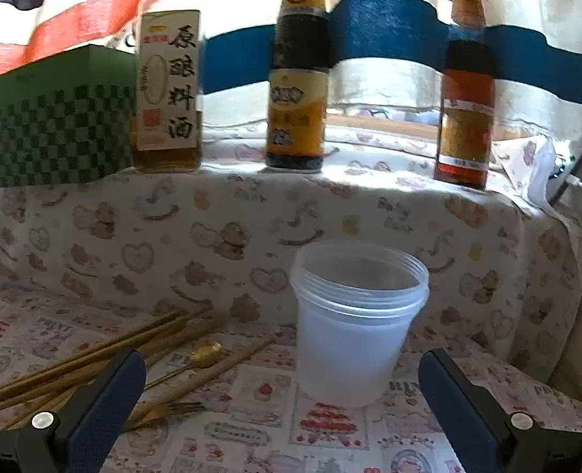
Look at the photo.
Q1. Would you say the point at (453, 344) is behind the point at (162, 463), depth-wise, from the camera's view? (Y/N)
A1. Y

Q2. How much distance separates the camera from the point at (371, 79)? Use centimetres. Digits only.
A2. 24.9

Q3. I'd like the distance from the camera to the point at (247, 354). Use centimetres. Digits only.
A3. 27.7

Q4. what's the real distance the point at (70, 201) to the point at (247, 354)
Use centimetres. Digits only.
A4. 23.9

